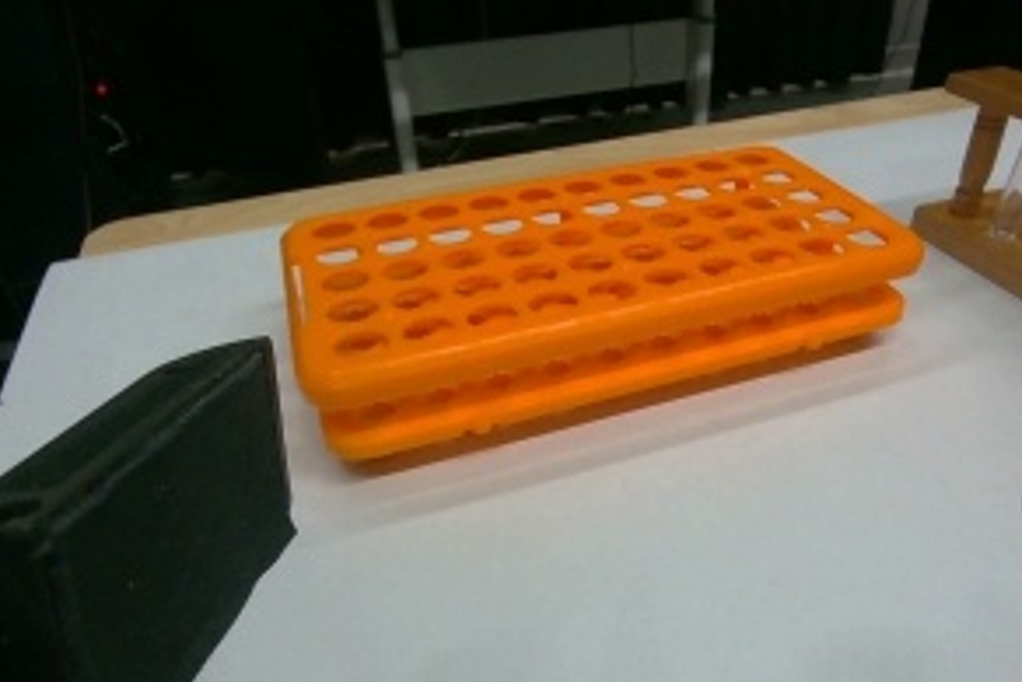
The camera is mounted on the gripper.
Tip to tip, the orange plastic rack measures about 242 millimeters.
